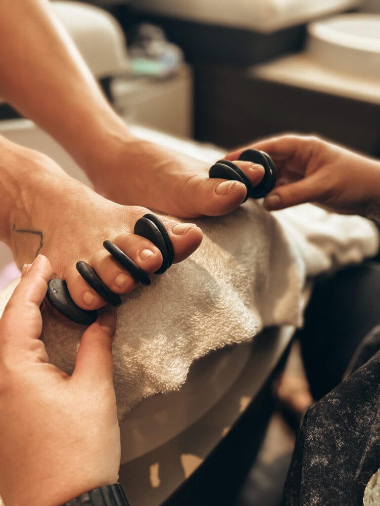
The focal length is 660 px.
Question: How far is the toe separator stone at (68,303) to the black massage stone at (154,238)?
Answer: The distance is about 7 cm.

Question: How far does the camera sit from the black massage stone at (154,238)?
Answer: 42 cm from the camera.

